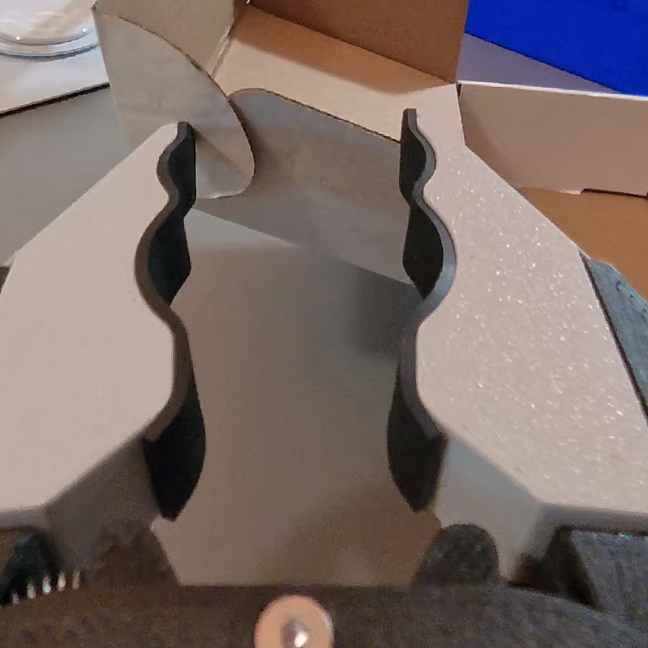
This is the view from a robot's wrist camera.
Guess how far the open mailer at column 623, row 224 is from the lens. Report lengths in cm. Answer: 30.2 cm
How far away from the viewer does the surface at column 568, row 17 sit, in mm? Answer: 398 mm
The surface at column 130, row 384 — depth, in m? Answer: 0.078 m
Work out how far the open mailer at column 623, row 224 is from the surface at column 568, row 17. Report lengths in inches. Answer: 7.1 in
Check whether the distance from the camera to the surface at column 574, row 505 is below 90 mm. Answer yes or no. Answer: yes
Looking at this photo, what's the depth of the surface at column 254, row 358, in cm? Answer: 24.0 cm
